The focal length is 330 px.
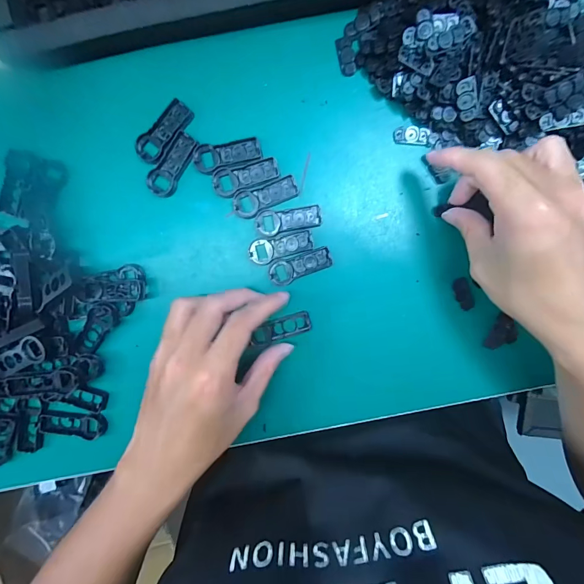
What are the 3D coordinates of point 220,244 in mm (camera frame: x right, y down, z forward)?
(-62, -41, 286)

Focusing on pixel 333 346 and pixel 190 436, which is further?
pixel 333 346

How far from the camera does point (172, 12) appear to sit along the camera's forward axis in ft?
0.78

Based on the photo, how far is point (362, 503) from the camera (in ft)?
0.74

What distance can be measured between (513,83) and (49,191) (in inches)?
14.44

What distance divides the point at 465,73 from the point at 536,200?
121 millimetres

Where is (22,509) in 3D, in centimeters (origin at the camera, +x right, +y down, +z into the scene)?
(-55.8, 45.1, 68.8)

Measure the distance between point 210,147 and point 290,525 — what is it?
11.17 inches

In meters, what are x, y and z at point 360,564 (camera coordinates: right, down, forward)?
(0.040, 0.160, 0.195)

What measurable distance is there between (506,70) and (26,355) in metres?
0.43

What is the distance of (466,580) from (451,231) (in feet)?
0.76

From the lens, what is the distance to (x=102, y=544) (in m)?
0.24

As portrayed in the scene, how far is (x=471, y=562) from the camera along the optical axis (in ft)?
0.58

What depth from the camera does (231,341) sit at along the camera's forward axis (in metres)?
0.23

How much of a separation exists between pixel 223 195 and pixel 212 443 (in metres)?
0.19

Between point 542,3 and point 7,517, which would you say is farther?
point 7,517

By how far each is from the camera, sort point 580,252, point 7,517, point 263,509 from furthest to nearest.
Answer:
point 7,517
point 263,509
point 580,252

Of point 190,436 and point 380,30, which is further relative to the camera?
point 380,30

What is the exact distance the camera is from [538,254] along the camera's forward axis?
194mm

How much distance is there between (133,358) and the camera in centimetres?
29.2

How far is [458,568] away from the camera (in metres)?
0.18

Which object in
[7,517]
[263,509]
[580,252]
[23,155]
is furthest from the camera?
[7,517]

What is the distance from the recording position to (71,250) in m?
0.28
